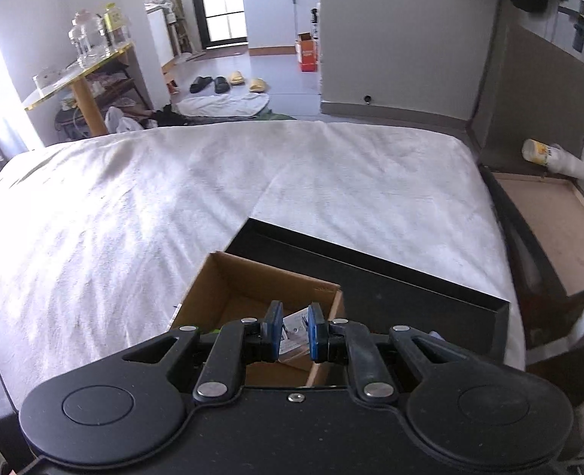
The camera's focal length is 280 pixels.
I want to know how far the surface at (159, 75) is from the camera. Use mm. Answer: It's 1599 millimetres away.
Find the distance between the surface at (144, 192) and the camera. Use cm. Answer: It's roughly 55.7 centimetres from the lens.
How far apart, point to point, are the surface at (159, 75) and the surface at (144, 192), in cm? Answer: It comes to 160.7 centimetres.
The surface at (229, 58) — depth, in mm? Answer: 2368 millimetres, roughly.
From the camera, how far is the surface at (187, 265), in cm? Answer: Roughly 42.5 centimetres from the viewpoint.
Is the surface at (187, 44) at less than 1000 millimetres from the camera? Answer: No
